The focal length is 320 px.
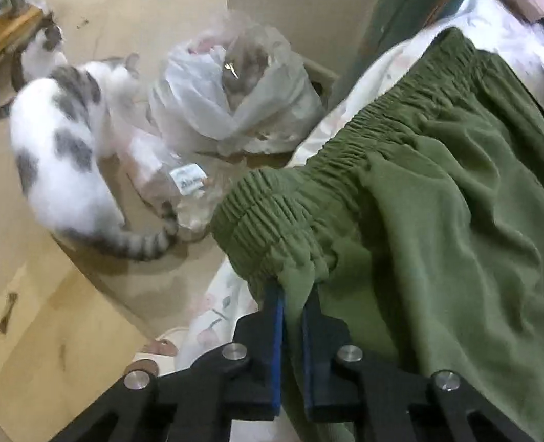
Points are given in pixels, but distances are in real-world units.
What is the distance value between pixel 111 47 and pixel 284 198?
972 millimetres

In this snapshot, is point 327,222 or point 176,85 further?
point 176,85

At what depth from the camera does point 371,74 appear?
24.4 cm

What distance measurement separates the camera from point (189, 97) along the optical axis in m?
0.549

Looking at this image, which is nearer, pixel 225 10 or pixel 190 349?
pixel 190 349

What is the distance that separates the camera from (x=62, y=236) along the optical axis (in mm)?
440

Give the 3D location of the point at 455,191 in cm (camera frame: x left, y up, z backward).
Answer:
(-9.3, 1.4, -14.0)

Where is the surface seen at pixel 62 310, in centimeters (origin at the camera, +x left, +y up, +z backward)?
(31.9, -13.7, -38.7)

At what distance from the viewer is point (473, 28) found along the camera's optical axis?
0.821 ft

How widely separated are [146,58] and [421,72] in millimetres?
832

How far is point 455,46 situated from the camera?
0.190 meters

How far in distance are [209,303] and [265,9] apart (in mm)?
654

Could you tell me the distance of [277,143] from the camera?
2.110 ft

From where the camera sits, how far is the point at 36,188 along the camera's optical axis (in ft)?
1.198

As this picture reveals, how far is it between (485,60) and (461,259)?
0.184 metres

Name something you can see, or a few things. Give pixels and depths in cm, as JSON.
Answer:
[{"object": "gathered waistband", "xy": [267, 211], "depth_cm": 12.6}, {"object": "plastic bag", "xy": [232, 93], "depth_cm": 57.5}]

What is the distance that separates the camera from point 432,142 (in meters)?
0.155

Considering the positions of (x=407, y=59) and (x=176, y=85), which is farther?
(x=176, y=85)
